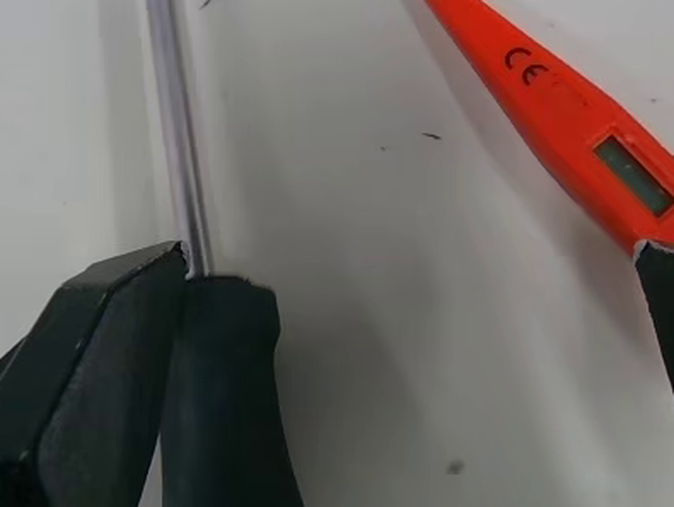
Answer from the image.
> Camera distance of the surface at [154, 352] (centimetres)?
8.6cm
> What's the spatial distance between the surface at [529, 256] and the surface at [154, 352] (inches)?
2.6in
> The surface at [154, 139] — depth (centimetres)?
12.2cm
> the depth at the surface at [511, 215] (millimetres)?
119mm
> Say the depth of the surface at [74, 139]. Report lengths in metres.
0.122m
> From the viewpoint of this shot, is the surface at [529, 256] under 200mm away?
Yes
